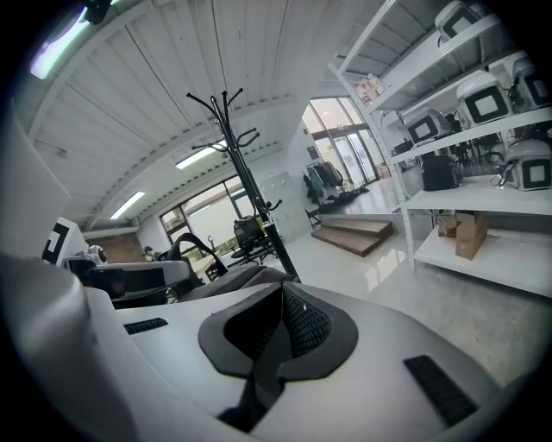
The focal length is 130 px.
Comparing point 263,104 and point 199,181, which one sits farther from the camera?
point 199,181

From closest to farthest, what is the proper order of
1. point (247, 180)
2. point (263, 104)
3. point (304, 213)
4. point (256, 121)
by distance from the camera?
1. point (247, 180)
2. point (263, 104)
3. point (256, 121)
4. point (304, 213)

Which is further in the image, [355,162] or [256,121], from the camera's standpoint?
[355,162]

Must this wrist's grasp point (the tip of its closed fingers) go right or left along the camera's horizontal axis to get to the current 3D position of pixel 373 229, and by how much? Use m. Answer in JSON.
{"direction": "right", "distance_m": 1.300}

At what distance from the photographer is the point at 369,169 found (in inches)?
183.46

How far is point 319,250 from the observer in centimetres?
228.6

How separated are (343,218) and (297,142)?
297.1cm

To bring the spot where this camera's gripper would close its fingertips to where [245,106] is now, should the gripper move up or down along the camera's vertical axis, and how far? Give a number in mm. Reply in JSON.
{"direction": "up", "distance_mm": 2035}

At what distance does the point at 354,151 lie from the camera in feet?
14.902

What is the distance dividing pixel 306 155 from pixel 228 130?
401.8 cm

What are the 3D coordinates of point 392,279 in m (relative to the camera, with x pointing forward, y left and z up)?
(0.956, -1.044, -0.569)

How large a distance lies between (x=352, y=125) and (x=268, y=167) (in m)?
4.312

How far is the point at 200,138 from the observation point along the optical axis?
6.477ft

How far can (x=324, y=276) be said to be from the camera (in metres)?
1.548

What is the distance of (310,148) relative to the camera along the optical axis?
13.124ft

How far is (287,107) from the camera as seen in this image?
215.7 cm

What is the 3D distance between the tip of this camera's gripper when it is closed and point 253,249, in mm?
3198

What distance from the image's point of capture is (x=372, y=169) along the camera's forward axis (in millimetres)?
4683

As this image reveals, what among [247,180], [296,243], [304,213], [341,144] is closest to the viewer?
[247,180]

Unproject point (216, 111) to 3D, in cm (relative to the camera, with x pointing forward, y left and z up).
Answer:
(50.1, 33.1, 54.4)

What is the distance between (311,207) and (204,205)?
342.8 cm

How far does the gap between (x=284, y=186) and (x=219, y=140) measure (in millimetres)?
1994

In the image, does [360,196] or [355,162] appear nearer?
[360,196]

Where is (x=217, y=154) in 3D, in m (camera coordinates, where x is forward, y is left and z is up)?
(2.865, 1.629, 1.650)

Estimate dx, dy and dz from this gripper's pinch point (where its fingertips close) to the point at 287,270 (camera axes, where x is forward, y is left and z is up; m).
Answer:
(0.484, -0.031, -0.188)

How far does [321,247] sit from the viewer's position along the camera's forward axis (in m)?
2.391

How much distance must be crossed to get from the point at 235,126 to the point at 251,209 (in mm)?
2440
